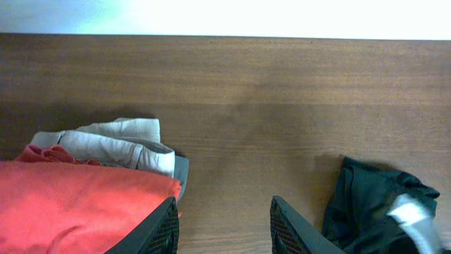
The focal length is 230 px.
- How far to the left or right of where the gripper is pointing is the red garment at (74, 207)? Roughly is fine. Answer in a sentence.
- Relative to the jaws, the side-to-side position of the red garment at (74, 207) is 17 centimetres left.
- fingers to the dark fabric at (361, 229) how far
Roughly is fine. Answer in a sentence.
- The dark fabric at (361, 229) is located 42 centimetres from the end effector's fingertips.
- fingertips to the red garment at (74, 207), forward component along the tool axis only? Roughly is fine. Answer in a sentence.
- The remaining forward travel before the fingers are even with the red garment at (74, 207) is 12 centimetres.
